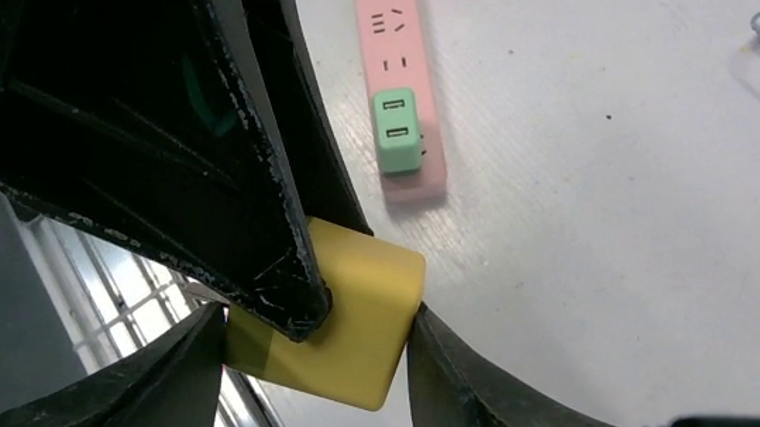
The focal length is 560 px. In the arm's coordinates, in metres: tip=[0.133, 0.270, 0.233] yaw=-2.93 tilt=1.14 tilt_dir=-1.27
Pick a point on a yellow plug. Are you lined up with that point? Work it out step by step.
Yellow plug: pixel (346, 364)
Going straight down, the gripper lands at: (314, 316)
Gap right in the picture ≈ 0.009 m
Gap up in the picture ≈ -0.012 m
Picture right, in the arm's axes = (cos(yaw), sin(yaw)) = (cos(-2.93), sin(-2.93)) = (-0.978, -0.210)
Picture up, in the arm's axes = (-sin(yaw), cos(yaw)) = (0.210, -0.978)
Move = gap right * picture right + gap up * picture up = 0.009 * (-0.978, -0.210) + (-0.012) * (0.210, -0.978) = (-0.011, 0.010) m
Goal = tip + move = (0.133, 0.270) + (-0.011, 0.010) = (0.122, 0.280) m
Distance to move = sqrt((-0.011)^2 + 0.010^2) = 0.015 m
Lined up (within 0.02 m)? 0.015 < 0.02, so yes
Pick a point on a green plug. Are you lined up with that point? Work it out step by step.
Green plug: pixel (399, 138)
Going straight down, the gripper lands at: (314, 316)
Gap right in the picture ≈ 0.012 m
Gap up in the picture ≈ 0.124 m
Picture right, in the arm's axes = (cos(yaw), sin(yaw)) = (cos(-2.93), sin(-2.93)) = (-0.978, -0.210)
Picture up, in the arm's axes = (-sin(yaw), cos(yaw)) = (0.210, -0.978)
Move = gap right * picture right + gap up * picture up = 0.012 * (-0.978, -0.210) + 0.124 * (0.210, -0.978) = (0.014, -0.124) m
Goal = tip + move = (0.133, 0.270) + (0.014, -0.124) = (0.147, 0.146) m
Distance to move = sqrt(0.014^2 + (-0.124)^2) = 0.125 m
Lined up (within 0.02 m)? 0.125 >= 0.02, so no
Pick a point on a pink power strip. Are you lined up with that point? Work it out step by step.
Pink power strip: pixel (389, 28)
Going straight down, the gripper lands at: (314, 316)
Gap right in the picture ≈ 0.005 m
Gap up in the picture ≈ 0.231 m
Picture right, in the arm's axes = (cos(yaw), sin(yaw)) = (cos(-2.93), sin(-2.93)) = (-0.978, -0.210)
Picture up, in the arm's axes = (-sin(yaw), cos(yaw)) = (0.210, -0.978)
Move = gap right * picture right + gap up * picture up = 0.005 * (-0.978, -0.210) + 0.231 * (0.210, -0.978) = (0.044, -0.227) m
Goal = tip + move = (0.133, 0.270) + (0.044, -0.227) = (0.177, 0.043) m
Distance to move = sqrt(0.044^2 + (-0.227)^2) = 0.231 m
Lined up (within 0.02 m)? 0.231 >= 0.02, so no
